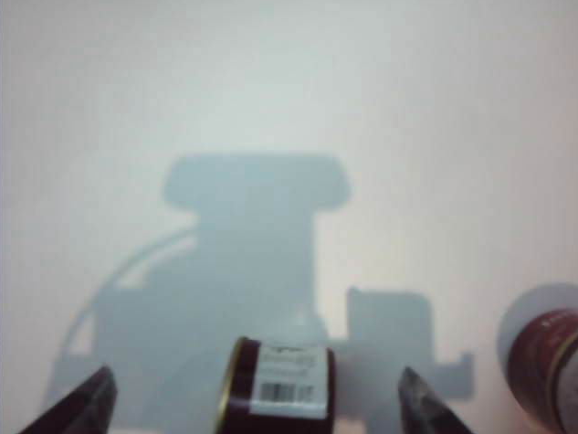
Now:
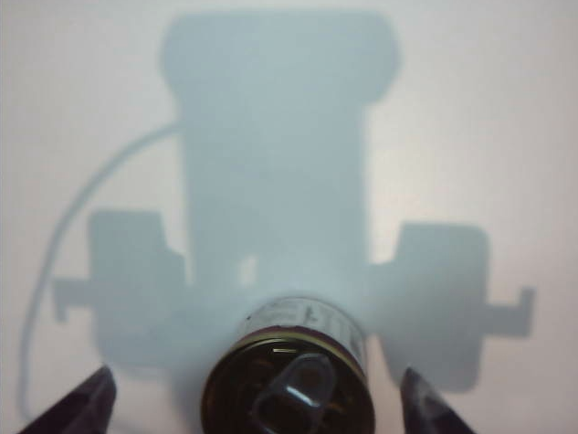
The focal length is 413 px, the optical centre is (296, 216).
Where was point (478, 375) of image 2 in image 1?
out of view
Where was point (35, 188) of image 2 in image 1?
out of view
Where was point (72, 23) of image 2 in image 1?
out of view
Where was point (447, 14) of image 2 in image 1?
[126, 224]
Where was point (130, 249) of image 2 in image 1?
out of view
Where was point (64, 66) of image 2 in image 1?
out of view
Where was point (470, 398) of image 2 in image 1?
out of view
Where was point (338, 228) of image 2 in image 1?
hidden
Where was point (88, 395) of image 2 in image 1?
on the gripper
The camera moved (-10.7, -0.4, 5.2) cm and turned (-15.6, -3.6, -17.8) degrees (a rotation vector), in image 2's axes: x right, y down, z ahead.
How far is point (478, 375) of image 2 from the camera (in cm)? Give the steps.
In image 1: out of view, so can't triangulate
Estimated depth: about 15.6 cm
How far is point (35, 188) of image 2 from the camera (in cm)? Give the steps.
In image 1: out of view, so can't triangulate
Estimated depth: about 16.7 cm
